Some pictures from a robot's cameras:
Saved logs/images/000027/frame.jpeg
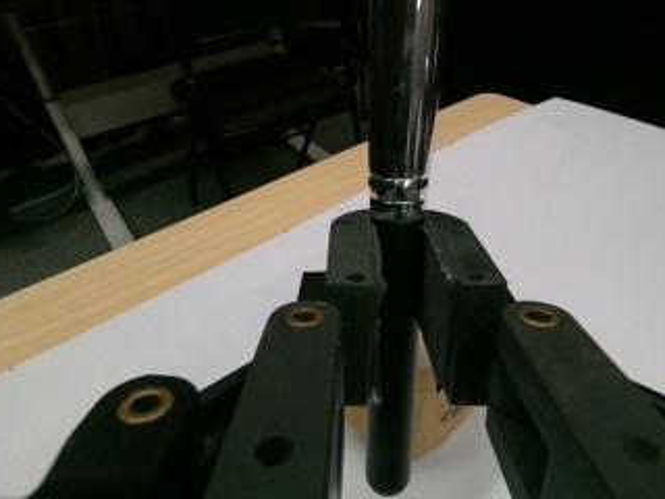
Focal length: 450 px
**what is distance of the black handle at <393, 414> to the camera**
4.0 inches

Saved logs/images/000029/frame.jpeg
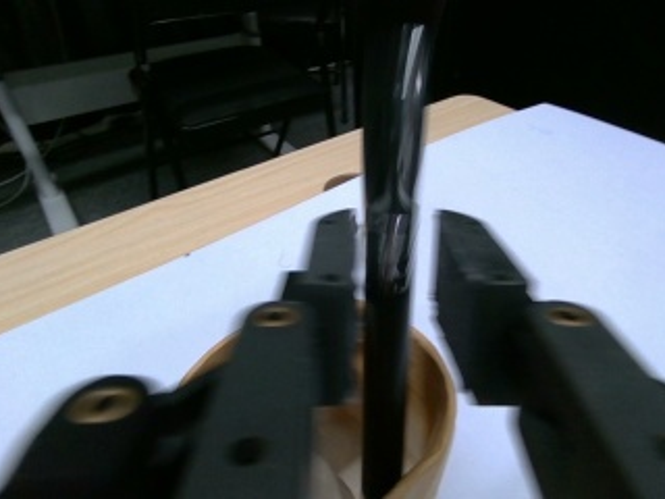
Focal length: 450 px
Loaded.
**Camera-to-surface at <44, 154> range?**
60.7 inches

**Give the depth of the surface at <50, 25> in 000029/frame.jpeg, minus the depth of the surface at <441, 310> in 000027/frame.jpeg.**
54.8 inches

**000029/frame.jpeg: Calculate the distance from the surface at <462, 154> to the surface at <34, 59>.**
64.1 inches

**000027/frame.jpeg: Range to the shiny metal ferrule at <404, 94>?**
3.5 inches

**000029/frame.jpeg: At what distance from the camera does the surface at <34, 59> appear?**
59.0 inches

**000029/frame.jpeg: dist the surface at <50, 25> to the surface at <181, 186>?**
34.4 inches

